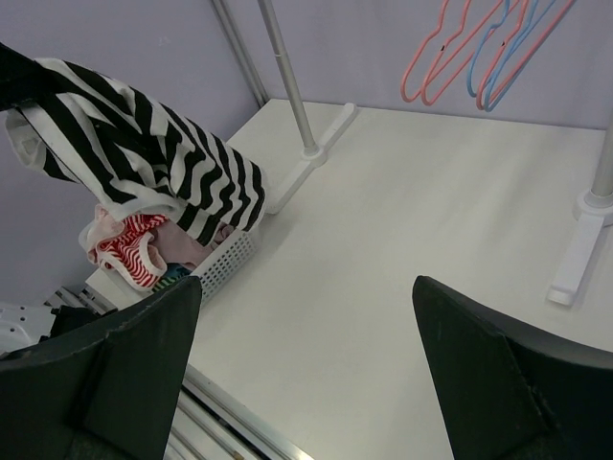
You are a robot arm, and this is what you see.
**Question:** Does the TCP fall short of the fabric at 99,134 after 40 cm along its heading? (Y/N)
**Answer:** N.

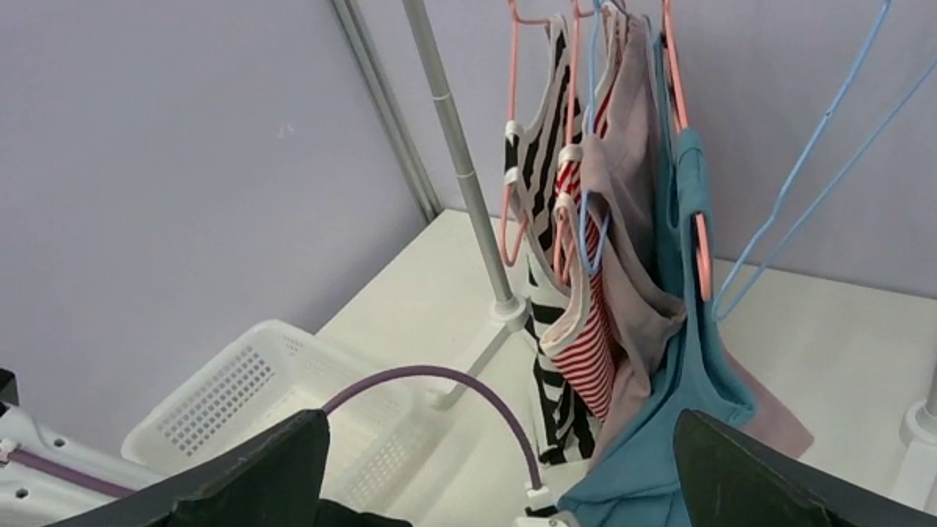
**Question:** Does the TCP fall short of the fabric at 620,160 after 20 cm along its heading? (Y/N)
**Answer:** Y.

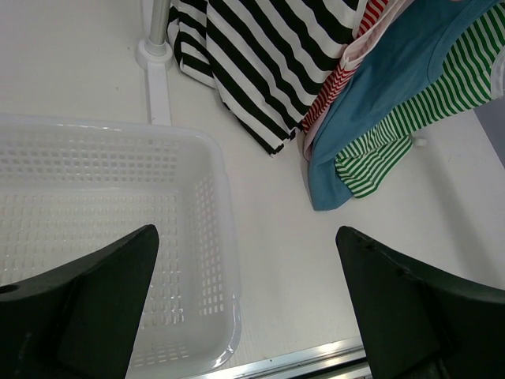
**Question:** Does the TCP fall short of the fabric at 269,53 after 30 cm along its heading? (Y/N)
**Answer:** Y.

